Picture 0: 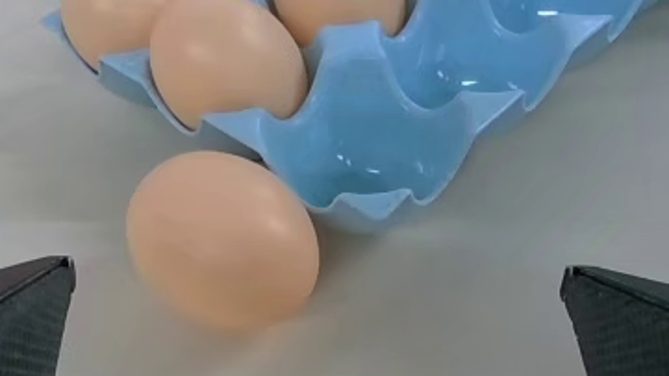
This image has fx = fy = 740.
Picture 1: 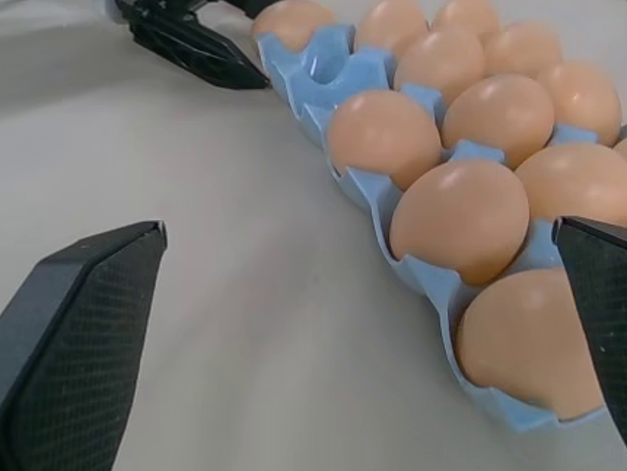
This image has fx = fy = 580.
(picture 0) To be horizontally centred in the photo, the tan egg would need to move right.
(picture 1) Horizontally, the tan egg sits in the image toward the right.
